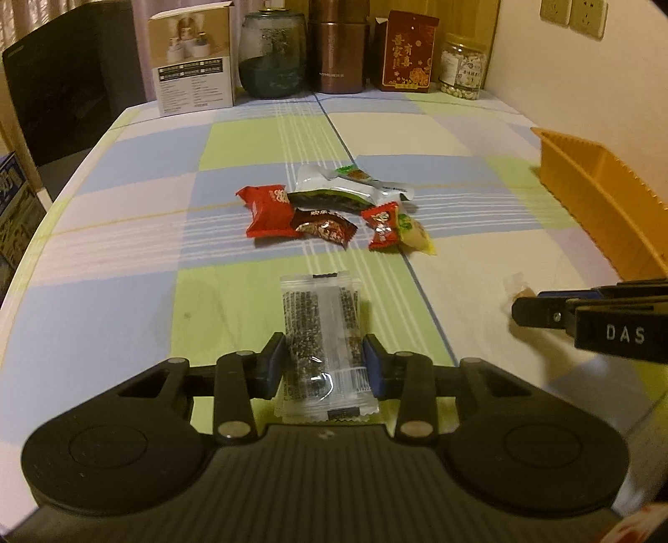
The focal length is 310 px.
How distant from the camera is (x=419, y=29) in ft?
1.456

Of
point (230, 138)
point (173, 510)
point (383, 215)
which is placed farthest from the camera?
point (230, 138)

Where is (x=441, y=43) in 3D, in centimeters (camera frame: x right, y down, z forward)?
(26.3, -49.6, 53.7)

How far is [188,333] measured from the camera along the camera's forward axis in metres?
0.188

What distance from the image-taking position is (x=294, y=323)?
155 millimetres

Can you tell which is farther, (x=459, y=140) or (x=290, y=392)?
(x=459, y=140)

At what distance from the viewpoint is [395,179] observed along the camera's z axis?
31.9 centimetres

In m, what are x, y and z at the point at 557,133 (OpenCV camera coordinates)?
(0.320, -0.179, 0.314)

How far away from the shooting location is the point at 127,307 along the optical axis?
0.646 ft

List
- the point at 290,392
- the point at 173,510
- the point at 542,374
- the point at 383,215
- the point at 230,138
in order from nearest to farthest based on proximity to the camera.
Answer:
the point at 173,510 → the point at 290,392 → the point at 542,374 → the point at 383,215 → the point at 230,138

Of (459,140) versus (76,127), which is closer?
(459,140)

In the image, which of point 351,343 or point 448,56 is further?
point 448,56

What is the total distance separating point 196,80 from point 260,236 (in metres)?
0.363

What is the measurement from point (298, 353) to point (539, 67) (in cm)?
72.7

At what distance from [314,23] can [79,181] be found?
1.498ft

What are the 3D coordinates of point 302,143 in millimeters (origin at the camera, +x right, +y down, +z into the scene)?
(-28, -152, 371)

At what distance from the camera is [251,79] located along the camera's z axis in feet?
1.524

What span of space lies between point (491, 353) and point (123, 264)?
29.0 centimetres

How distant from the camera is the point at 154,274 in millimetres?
219

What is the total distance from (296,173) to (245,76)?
29.3cm

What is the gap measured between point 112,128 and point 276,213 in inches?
17.68

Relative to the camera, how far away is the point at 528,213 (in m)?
0.290

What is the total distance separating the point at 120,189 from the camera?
299mm
